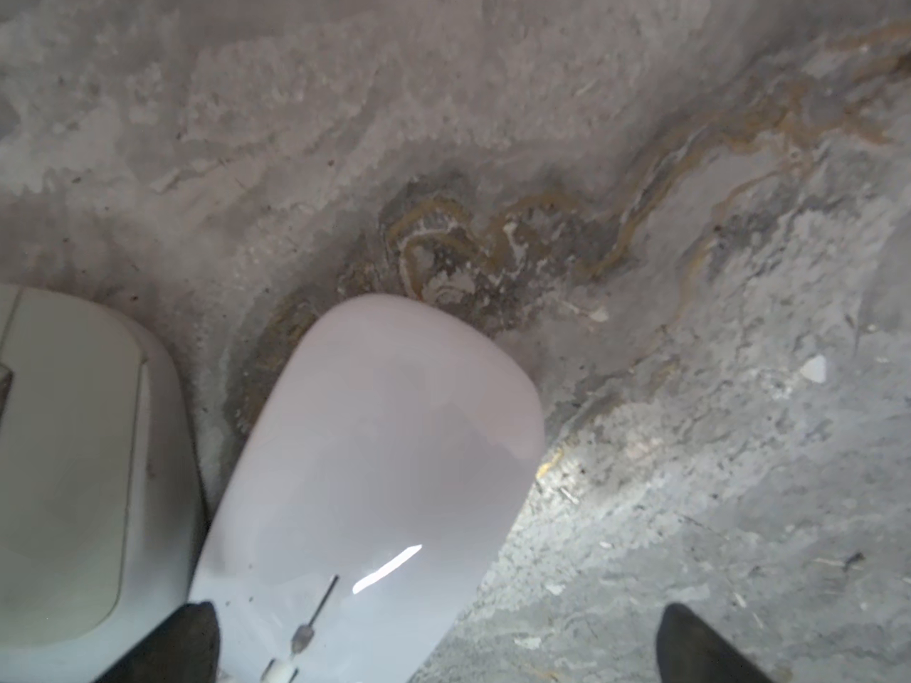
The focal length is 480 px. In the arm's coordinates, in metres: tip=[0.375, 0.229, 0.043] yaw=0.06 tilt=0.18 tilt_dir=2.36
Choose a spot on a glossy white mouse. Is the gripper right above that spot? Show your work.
Glossy white mouse: pixel (379, 498)
Going straight down, the gripper lands at: (444, 604)
Gap right in the picture ≈ -0.013 m
Gap up in the picture ≈ 0.025 m
Picture right, in the arm's axes = (cos(yaw), sin(yaw)) = (cos(0.06), sin(0.06)) = (0.998, 0.060)
Picture up, in the arm's axes = (-sin(yaw), cos(yaw)) = (-0.060, 0.998)
Move = gap right · picture right + gap up · picture up = -0.013 · (0.998, 0.060) + 0.025 · (-0.060, 0.998) = (-0.014, 0.024) m
Goal = tip + move = (0.375, 0.229) + (-0.014, 0.024) = (0.361, 0.253) m
Length of the move = √((-0.014)² + 0.024²) = 0.028 m
Lined up (within 0.02 m)? 0.028 ≥ 0.02, so no
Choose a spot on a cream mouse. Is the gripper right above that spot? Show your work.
Cream mouse: pixel (16, 467)
Going straight down, the gripper lands at: (444, 604)
Gap right in the picture ≈ -0.080 m
Gap up in the picture ≈ 0.031 m
Picture right, in the arm's axes = (cos(yaw), sin(yaw)) = (cos(0.06), sin(0.06)) = (0.998, 0.060)
Picture up, in the arm's axes = (-sin(yaw), cos(yaw)) = (-0.060, 0.998)
Move = gap right · picture right + gap up · picture up = -0.080 · (0.998, 0.060) + 0.031 · (-0.060, 0.998) = (-0.082, 0.026) m
Goal = tip + move = (0.375, 0.229) + (-0.082, 0.026) = (0.293, 0.255) m
Length of the move = √((-0.082)² + 0.026²) = 0.086 m
Lined up (within 0.02 m)? 0.086 ≥ 0.02, so no
